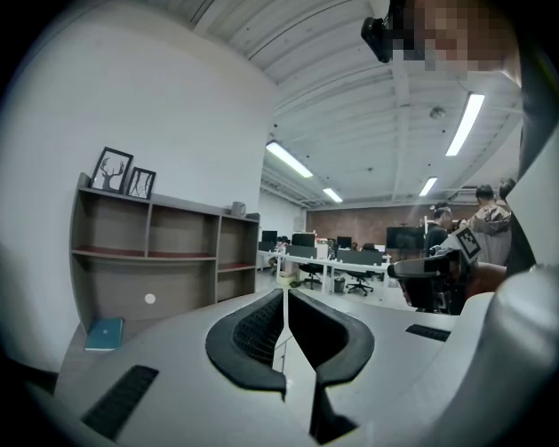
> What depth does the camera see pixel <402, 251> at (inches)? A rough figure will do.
135 in
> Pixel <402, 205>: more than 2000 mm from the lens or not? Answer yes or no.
yes
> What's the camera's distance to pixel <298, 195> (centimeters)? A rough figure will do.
470 cm
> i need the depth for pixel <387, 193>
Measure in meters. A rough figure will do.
3.65 m
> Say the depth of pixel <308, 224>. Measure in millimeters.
5431 mm
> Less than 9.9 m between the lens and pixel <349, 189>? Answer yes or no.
yes
